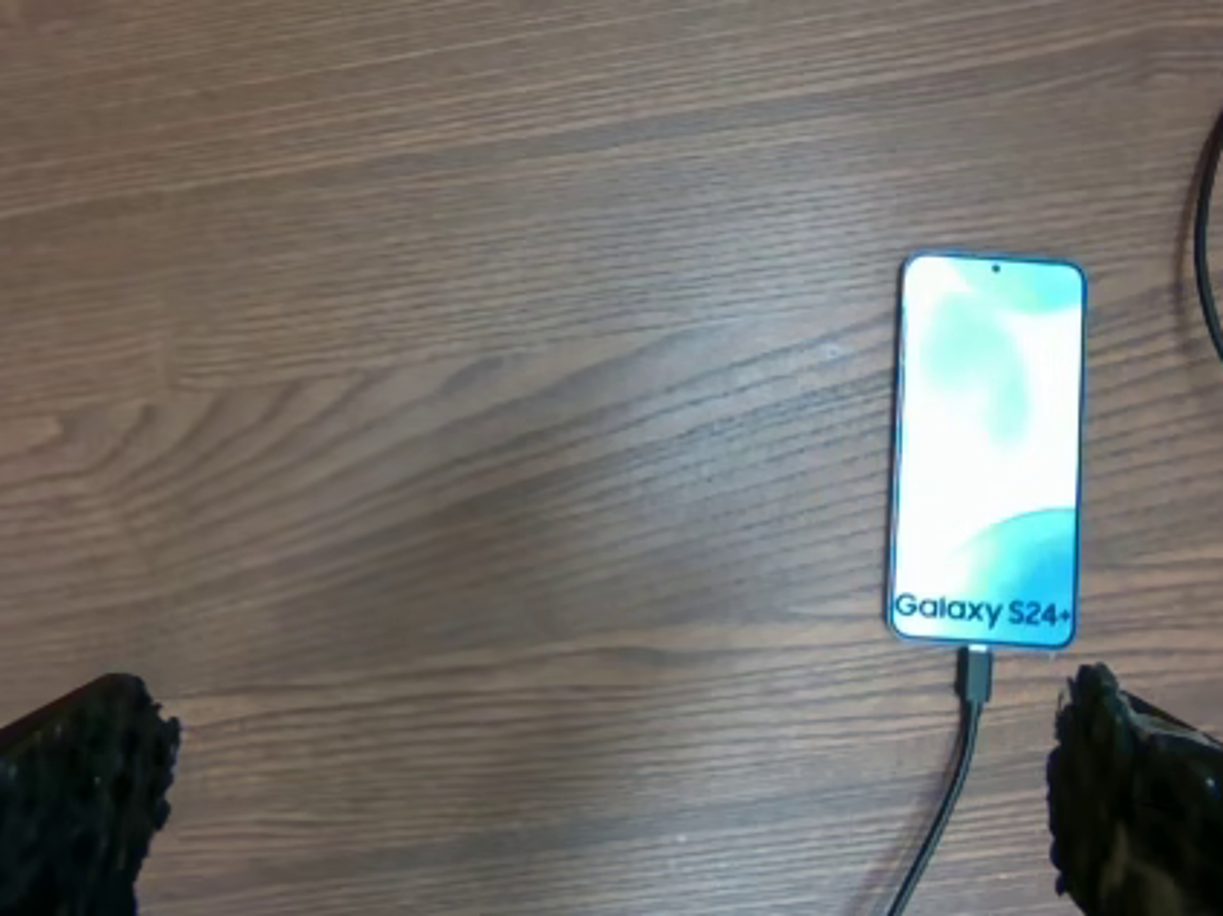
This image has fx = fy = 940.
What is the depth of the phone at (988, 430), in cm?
38.4
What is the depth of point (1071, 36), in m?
0.41
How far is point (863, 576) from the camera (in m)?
0.39
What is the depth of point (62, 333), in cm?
39.6
